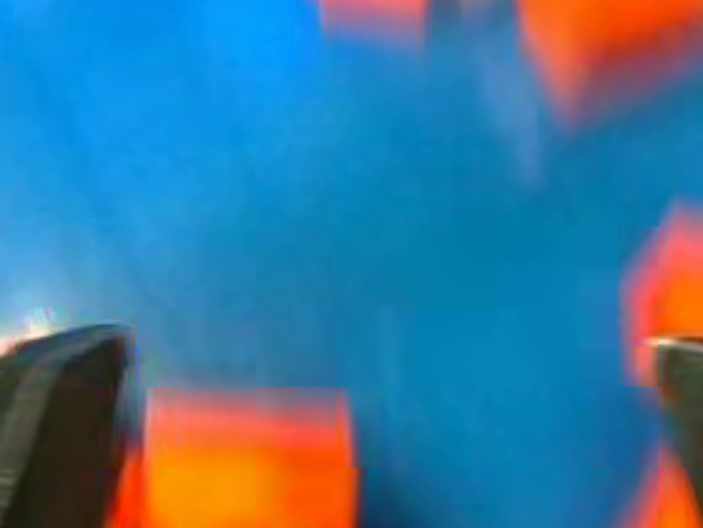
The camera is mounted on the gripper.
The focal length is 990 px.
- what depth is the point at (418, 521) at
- 14.8cm
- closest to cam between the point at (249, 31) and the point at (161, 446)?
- the point at (161, 446)
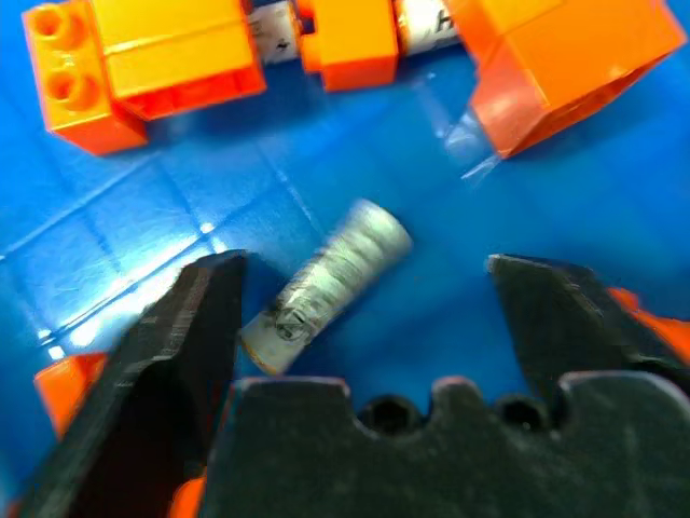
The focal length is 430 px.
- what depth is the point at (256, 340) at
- 10.1cm
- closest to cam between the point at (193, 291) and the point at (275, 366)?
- the point at (193, 291)
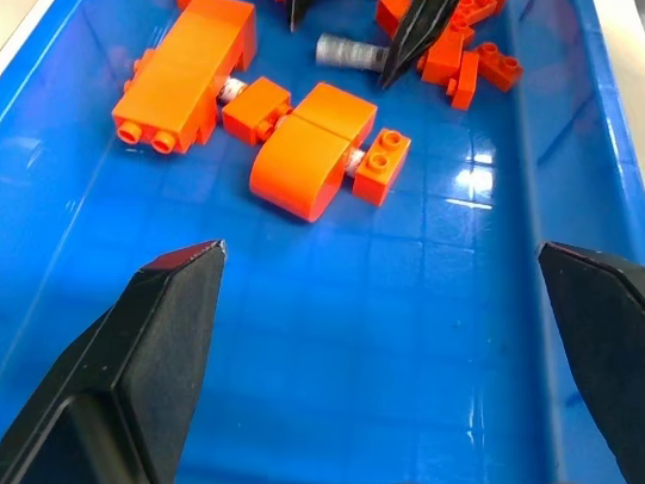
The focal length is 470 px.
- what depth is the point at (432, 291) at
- 19.5cm
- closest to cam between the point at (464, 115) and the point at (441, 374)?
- the point at (441, 374)
